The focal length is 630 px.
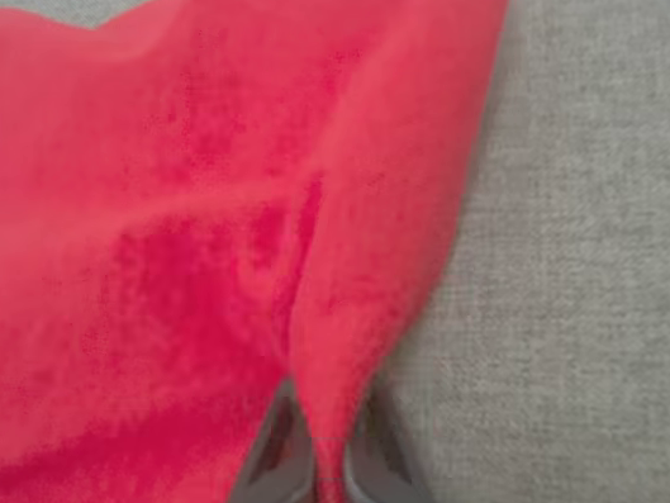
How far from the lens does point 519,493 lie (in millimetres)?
82

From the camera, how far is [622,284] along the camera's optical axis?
0.094 meters

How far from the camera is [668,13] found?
0.389 ft

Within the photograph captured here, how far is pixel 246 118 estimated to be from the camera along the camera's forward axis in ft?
0.408

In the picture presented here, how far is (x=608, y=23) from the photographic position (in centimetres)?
12.1

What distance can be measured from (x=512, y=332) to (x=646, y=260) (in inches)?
0.90

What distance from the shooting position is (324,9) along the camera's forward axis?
0.400ft

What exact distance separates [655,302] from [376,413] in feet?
0.146

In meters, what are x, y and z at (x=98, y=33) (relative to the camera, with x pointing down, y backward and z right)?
(-0.046, -0.146, -0.051)

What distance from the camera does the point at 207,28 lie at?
12.9cm

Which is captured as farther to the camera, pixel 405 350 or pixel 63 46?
pixel 63 46

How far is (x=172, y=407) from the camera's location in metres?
0.099

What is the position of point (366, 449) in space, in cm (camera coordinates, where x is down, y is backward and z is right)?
(2.7, -8.2, 0.4)

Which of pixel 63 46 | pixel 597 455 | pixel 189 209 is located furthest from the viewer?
pixel 63 46

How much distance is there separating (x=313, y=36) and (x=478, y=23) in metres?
0.029

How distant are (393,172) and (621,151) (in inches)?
1.51

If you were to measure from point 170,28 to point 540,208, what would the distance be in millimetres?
79

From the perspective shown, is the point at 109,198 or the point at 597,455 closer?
the point at 597,455

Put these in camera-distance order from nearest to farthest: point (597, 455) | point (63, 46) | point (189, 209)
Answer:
point (597, 455), point (189, 209), point (63, 46)

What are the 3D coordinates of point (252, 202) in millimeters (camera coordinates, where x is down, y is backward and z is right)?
(-8, -113, -14)

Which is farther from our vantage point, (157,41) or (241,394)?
(157,41)

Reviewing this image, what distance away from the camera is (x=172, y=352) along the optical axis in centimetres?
10.2

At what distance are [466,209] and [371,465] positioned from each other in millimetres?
50
